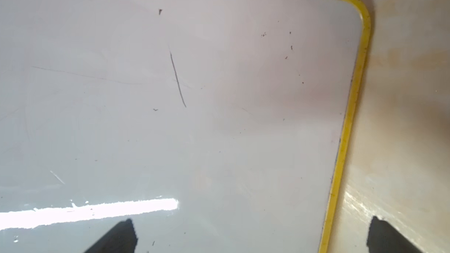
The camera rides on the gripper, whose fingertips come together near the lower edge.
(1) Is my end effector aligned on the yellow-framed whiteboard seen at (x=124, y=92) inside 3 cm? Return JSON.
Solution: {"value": false}
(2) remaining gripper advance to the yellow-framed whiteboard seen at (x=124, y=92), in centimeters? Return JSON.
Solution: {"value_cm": 8}
